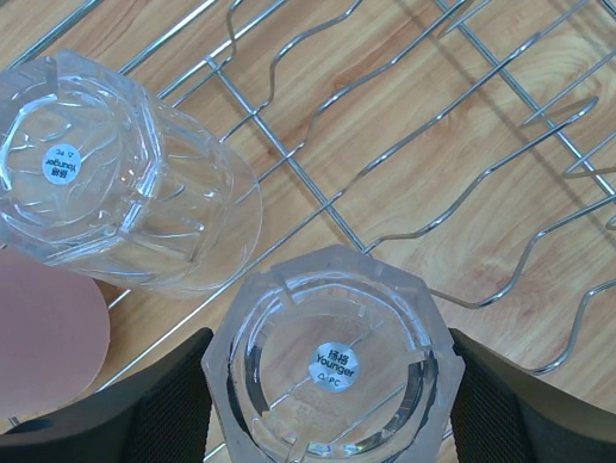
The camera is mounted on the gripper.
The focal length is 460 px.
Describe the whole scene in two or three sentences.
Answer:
Two clear plastic cups with round stickers on their bases are seen from above, along with a metal wire rack on a wood-grain surface. One cup sits between the dark gripper fingers at the bottom, and the other lies tilted at the upper left. Part of a smooth pink object with a rounded edge shows at the left.
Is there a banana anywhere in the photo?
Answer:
No, there is no banana.
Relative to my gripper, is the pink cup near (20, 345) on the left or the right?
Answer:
left
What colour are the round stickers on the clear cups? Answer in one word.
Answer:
Blue
